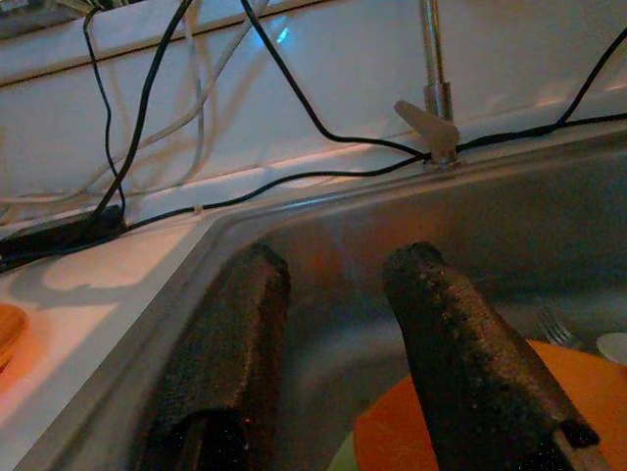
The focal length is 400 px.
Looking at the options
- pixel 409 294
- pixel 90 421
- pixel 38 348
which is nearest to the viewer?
pixel 409 294

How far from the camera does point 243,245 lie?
368mm

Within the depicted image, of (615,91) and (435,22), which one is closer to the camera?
(435,22)

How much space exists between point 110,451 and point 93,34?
0.425 m

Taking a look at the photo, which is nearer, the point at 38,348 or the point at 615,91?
the point at 38,348

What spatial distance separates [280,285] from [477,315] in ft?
0.137

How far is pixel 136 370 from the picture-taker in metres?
0.202

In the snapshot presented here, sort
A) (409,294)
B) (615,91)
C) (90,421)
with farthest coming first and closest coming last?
(615,91), (90,421), (409,294)

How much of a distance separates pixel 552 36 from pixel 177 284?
0.471 metres

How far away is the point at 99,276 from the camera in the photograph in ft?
1.204

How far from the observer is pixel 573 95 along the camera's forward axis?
17.93 inches

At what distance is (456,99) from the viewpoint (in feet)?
1.516

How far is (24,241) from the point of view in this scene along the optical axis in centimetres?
46.2

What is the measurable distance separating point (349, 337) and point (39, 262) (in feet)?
1.196

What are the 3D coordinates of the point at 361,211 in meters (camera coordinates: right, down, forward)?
(0.054, -0.021, 0.404)

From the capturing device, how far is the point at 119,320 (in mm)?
272

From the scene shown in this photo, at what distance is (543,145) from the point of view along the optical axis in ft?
1.388

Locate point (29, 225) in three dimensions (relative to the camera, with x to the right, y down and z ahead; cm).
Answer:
(-36.3, -0.8, 50.9)

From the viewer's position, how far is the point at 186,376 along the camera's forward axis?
6.1cm

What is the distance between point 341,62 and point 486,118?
186mm

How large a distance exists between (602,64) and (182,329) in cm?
50.0

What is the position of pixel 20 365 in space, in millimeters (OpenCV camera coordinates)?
(-178, 83, 242)

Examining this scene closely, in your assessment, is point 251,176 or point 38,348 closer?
point 38,348
